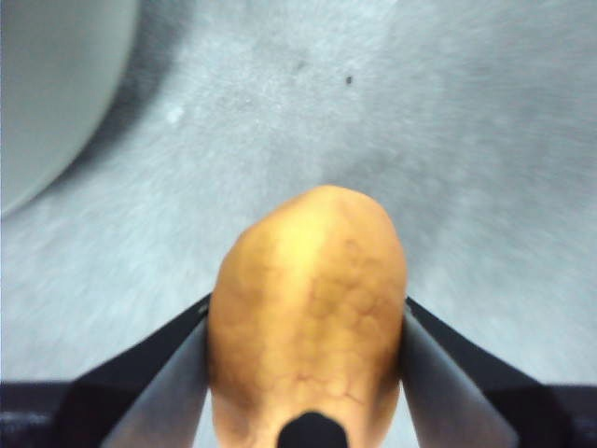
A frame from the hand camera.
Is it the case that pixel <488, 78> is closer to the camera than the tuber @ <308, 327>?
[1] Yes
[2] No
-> [2]
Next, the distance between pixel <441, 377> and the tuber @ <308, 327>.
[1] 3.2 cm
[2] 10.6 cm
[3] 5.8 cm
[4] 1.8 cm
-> [1]
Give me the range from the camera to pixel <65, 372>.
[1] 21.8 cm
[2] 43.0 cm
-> [1]
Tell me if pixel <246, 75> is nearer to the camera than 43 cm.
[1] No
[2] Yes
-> [2]
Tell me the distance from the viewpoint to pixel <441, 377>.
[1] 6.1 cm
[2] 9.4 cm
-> [2]
